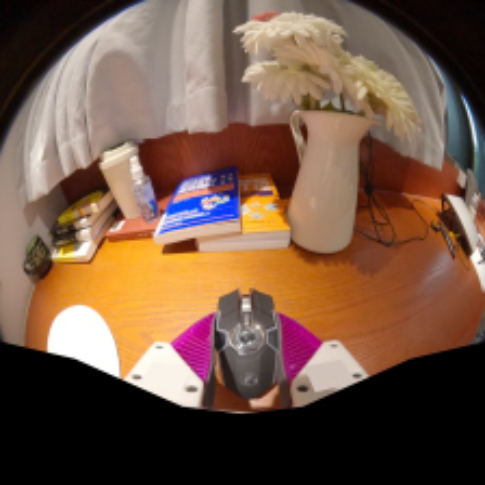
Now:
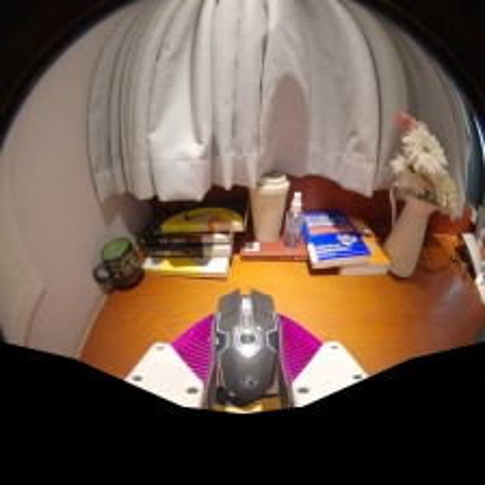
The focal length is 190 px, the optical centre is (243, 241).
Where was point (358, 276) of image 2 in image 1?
[232, 252]
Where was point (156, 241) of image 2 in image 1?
[56, 232]
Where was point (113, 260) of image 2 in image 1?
[28, 254]
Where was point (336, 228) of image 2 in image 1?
[210, 190]
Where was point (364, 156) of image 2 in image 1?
[194, 81]
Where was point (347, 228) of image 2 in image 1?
[226, 187]
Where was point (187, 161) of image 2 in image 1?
[38, 165]
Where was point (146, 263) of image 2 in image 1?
[53, 252]
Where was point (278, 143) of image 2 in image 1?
[112, 114]
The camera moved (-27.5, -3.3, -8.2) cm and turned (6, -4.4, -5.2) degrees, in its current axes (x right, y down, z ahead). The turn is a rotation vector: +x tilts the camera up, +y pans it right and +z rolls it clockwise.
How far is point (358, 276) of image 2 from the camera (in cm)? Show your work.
Match in image 1: (232, 252)
Lens distortion: too large to triangulate
Estimated depth ~ 39.1 cm
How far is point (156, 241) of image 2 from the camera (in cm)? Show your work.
Match in image 1: (56, 232)
Lens distortion: too large to triangulate
Estimated depth ~ 43.6 cm
